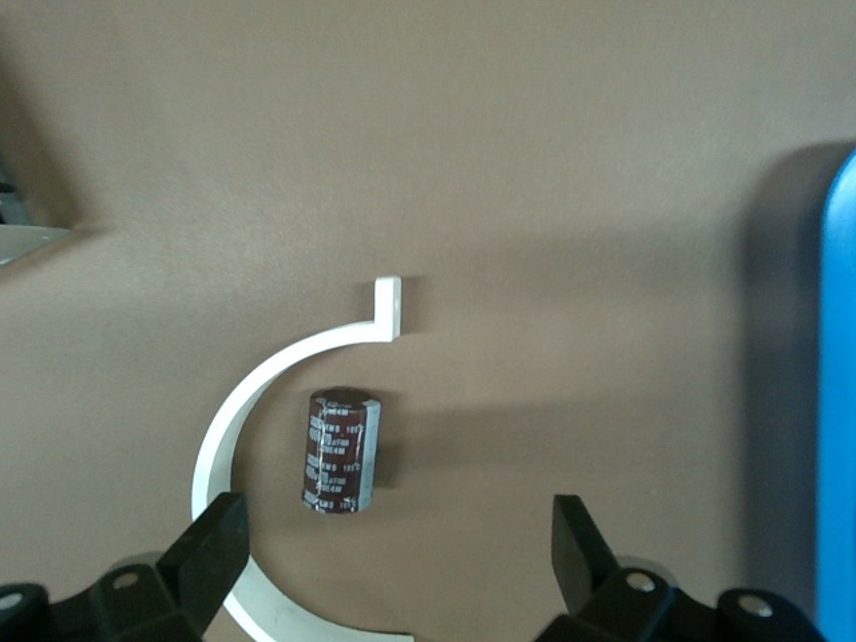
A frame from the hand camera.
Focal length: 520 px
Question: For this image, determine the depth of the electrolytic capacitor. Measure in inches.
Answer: 8.1 inches

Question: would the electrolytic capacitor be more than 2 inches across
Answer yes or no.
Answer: no

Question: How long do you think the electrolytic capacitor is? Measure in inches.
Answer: 2.0 inches

